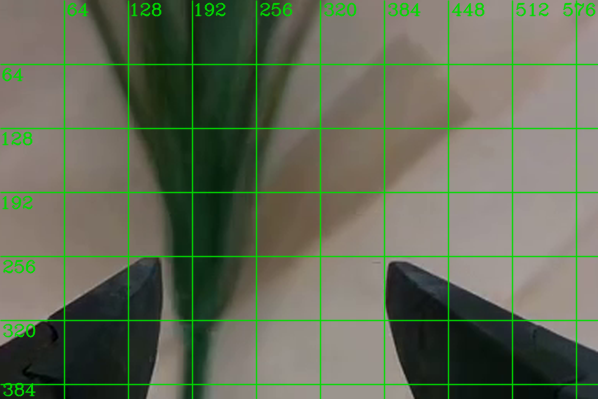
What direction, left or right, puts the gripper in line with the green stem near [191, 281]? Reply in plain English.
Left, that's it.
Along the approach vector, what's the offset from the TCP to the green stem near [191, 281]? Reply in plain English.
Approximately 0.021 m.
